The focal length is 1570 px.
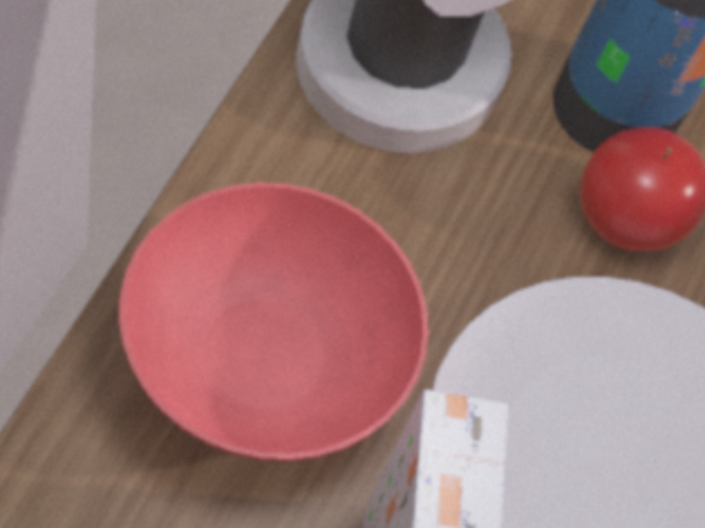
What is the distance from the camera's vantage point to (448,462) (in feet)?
2.60

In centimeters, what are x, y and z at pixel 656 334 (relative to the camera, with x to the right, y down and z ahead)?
(19.1, 4.5, 103.8)

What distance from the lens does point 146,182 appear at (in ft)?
6.46

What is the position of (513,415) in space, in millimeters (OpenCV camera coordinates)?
(99, 94, 1000)

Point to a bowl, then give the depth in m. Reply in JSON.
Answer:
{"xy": [274, 321], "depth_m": 1.004}

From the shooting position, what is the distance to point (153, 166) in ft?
6.50

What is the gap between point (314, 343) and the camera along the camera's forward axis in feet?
3.29

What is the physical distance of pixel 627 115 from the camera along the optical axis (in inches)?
42.05

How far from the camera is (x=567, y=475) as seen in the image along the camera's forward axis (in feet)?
3.24

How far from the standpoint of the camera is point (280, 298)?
1012mm

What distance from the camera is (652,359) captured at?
1034 millimetres
